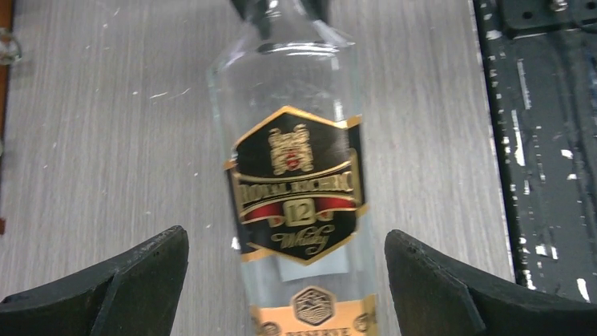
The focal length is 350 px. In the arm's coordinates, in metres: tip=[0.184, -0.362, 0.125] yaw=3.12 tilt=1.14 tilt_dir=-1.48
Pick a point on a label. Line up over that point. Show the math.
Label: pixel (316, 333)
Where the gripper would land: (287, 236)
Gap right in the picture: about 0.009 m
Gap up in the picture: about -0.042 m
Picture right, in the arm's axes = (cos(yaw), sin(yaw)) = (cos(3.12), sin(3.12)) = (-1.000, 0.022)
Picture up, in the arm's axes = (-sin(yaw), cos(yaw)) = (-0.022, -1.000)
Move = gap right * picture right + gap up * picture up = 0.009 * (-1.000, 0.022) + (-0.042) * (-0.022, -1.000) = (-0.008, 0.042) m
Target = tip + move = (0.184, -0.362) + (-0.008, 0.042) = (0.176, -0.320) m
Length of the move = sqrt((-0.008)^2 + 0.042^2) = 0.043 m
Lined up before the move (within 0.02 m)? 0.043 >= 0.02, so no
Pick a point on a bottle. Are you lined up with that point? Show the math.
Bottle: pixel (283, 74)
Where the gripper would land: (287, 236)
Gap right in the picture: about 0.004 m
Gap up in the picture: about 0.065 m
Picture right, in the arm's axes = (cos(yaw), sin(yaw)) = (cos(3.12), sin(3.12)) = (-1.000, 0.022)
Picture up, in the arm's axes = (-sin(yaw), cos(yaw)) = (-0.022, -1.000)
Move = gap right * picture right + gap up * picture up = 0.004 * (-1.000, 0.022) + 0.065 * (-0.022, -1.000) = (-0.005, -0.065) m
Target = tip + move = (0.184, -0.362) + (-0.005, -0.065) = (0.179, -0.427) m
Length of the move = sqrt((-0.005)^2 + (-0.065)^2) = 0.065 m
Lined up (within 0.02 m)? 0.065 >= 0.02, so no
